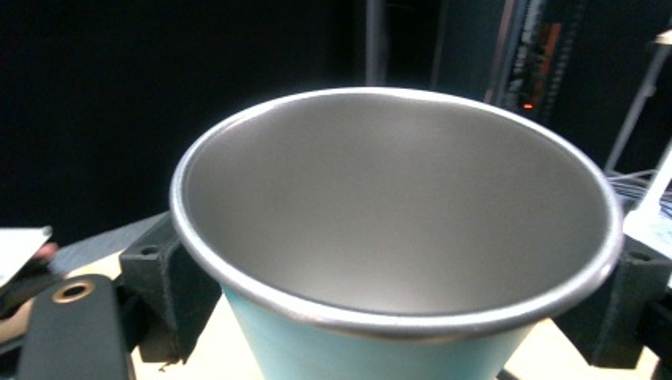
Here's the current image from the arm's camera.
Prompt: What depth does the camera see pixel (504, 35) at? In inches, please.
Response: Looks like 47 inches.

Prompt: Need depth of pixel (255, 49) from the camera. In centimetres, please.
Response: The camera is 118 centimetres from pixel (255, 49).

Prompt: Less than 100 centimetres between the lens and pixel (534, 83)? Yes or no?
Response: no

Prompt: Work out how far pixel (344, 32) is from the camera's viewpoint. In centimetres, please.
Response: It's roughly 138 centimetres from the lens.

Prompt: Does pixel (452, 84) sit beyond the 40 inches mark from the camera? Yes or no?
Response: yes

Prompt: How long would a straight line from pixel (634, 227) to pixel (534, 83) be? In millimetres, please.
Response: Best guess: 819 millimetres.

